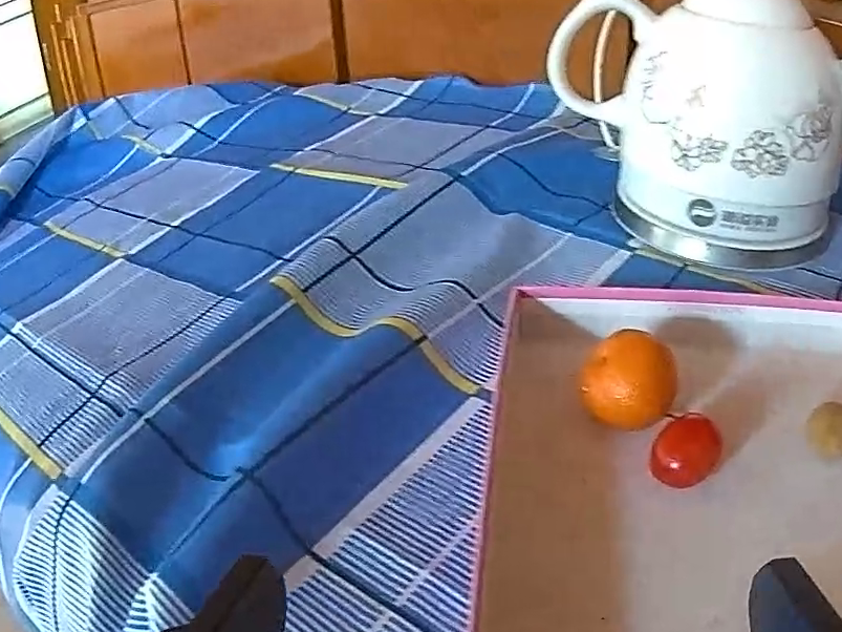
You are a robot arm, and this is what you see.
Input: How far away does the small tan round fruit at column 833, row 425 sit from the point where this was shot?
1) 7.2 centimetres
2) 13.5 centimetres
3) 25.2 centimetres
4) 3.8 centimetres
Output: 3) 25.2 centimetres
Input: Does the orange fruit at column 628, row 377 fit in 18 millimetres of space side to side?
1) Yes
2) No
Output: 2) No
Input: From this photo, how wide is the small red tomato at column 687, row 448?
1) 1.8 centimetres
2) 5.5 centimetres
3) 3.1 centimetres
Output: 3) 3.1 centimetres
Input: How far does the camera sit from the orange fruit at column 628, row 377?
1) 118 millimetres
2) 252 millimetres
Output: 2) 252 millimetres
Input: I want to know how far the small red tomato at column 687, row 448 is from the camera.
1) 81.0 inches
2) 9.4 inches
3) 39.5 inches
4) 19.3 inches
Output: 2) 9.4 inches
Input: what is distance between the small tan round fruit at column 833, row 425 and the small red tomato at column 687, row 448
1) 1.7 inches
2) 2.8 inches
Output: 2) 2.8 inches
